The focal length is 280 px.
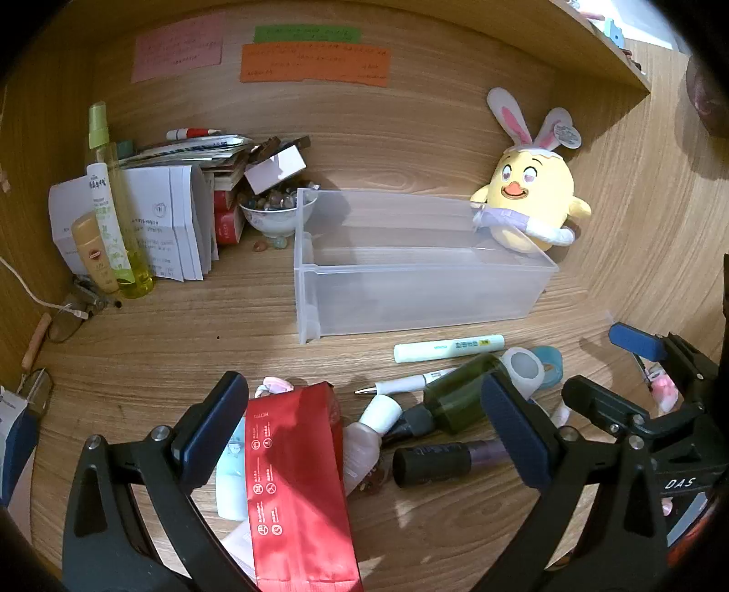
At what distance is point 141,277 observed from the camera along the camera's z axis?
24.2cm

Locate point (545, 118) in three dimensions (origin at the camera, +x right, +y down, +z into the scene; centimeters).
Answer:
(31.5, -30.5, 33.7)

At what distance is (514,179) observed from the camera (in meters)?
0.353

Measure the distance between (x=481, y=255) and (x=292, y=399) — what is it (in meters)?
0.328

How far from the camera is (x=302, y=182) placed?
0.366 m

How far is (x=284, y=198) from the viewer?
316mm

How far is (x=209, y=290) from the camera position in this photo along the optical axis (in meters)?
0.268

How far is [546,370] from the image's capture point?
0.197 meters

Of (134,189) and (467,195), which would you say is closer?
(134,189)

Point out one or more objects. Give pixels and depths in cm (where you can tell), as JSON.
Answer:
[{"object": "dark green bottle", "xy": [460, 392], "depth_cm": 16.3}, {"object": "yellow chick plush", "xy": [531, 201], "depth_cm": 33.5}, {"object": "red pouch", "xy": [296, 492], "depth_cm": 11.0}, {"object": "purple bottle", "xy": [451, 460], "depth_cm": 13.9}, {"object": "pale green marker", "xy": [449, 349], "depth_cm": 22.7}, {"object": "empty clear plastic bin", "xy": [410, 273]}]

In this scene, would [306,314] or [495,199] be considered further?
[495,199]

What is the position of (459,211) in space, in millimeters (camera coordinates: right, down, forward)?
(130, -113, 355)

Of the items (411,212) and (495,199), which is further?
(495,199)

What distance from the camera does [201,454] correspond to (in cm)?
6.3

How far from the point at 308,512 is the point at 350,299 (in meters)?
0.150

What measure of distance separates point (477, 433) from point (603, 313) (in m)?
0.324

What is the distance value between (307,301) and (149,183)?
0.665 ft

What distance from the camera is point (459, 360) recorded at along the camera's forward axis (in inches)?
9.12
